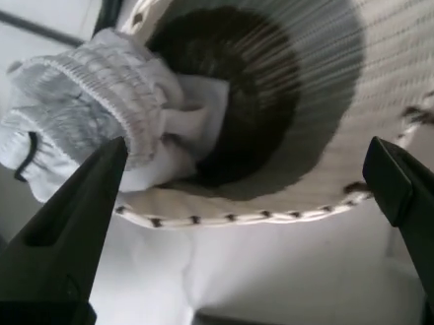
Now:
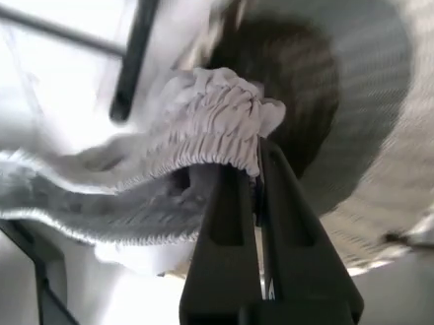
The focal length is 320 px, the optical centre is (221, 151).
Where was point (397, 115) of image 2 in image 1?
[352, 94]
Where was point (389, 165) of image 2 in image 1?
[347, 136]
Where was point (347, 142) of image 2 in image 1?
[308, 126]
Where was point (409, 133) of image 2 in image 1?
[364, 106]
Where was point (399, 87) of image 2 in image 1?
[352, 69]
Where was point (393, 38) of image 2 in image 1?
[342, 26]
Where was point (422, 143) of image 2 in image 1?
[375, 111]
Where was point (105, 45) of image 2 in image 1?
[68, 38]
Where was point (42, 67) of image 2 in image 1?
[1, 57]
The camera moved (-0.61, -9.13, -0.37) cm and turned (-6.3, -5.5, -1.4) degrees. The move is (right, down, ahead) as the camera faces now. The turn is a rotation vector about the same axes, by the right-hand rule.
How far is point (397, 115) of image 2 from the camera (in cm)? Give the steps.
In image 1: (352, 94)
Lens distortion: small
With the camera's turn undone = (352, 94) rotated by (6.3, 5.5, 1.4) degrees = (396, 57)
Shift in y = 57 - 115 = -58 px
Pixels from centre = 57 - 151 = -94 px
Depth = (focal length * move down - pixels from centre * move ahead) / shift = (320 * (-9.13) - (-94) * (-0.37)) / (-58) = (-2921.6 - 34.78) / (-58) = -2956.38 / (-58) = 51.0 cm
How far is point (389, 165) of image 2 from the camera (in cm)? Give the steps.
In image 1: (347, 136)
Lens distortion: small
With the camera's turn undone = (347, 136) rotated by (6.3, 5.5, 1.4) degrees = (386, 103)
Shift in y = 103 - 165 = -62 px
Pixels from centre = 103 - 151 = -48 px
Depth = (focal length * move down - pixels from centre * move ahead) / shift = (320 * (-9.13) - (-48) * (-0.37)) / (-62) = (-2921.6 - 17.76) / (-62) = -2939.36 / (-62) = 47.4 cm
